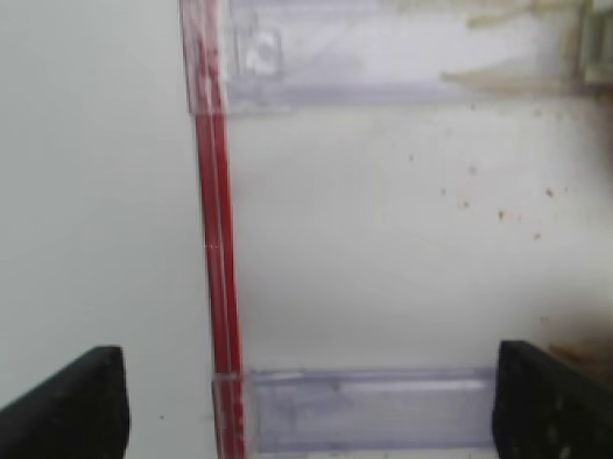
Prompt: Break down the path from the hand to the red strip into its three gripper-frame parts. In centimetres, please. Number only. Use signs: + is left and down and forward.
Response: (3.7, -7.0, 11.0)

